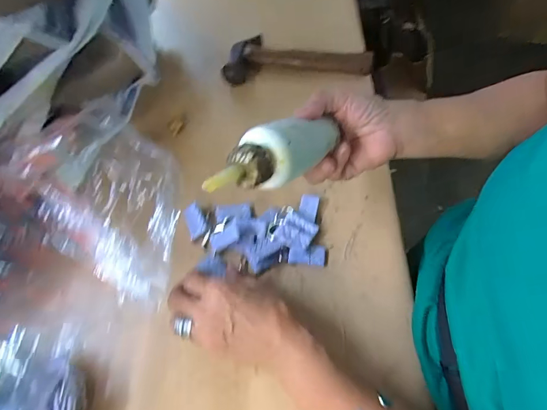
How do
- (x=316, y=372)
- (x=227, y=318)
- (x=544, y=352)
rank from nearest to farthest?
(x=544, y=352), (x=316, y=372), (x=227, y=318)

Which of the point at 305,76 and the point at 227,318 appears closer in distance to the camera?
the point at 227,318

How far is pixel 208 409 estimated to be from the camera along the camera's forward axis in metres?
0.325

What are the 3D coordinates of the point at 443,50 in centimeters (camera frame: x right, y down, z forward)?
(83.8, -76.0, 170.0)

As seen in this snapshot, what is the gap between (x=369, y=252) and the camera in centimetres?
37.8

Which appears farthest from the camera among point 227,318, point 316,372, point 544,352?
point 227,318

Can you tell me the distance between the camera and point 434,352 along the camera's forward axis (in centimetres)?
29.6

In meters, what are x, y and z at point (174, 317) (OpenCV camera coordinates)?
(-0.083, 0.096, 0.318)

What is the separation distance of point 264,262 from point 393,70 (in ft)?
3.305

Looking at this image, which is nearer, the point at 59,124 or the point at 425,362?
the point at 425,362

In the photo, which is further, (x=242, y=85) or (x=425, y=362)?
(x=242, y=85)

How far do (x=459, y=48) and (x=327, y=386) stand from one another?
1836 millimetres

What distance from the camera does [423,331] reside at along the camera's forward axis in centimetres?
30.6

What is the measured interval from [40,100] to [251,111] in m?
0.235

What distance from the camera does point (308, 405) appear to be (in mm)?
264

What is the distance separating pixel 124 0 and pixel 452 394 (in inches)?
19.74

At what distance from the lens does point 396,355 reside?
0.319 metres

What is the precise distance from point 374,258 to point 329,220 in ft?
0.207

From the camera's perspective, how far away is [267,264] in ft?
1.201

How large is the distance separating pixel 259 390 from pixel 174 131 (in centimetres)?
31.8

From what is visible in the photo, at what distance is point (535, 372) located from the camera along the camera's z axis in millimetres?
201

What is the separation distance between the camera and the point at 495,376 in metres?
0.227

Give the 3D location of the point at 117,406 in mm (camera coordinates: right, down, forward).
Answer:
(-135, 177, 332)
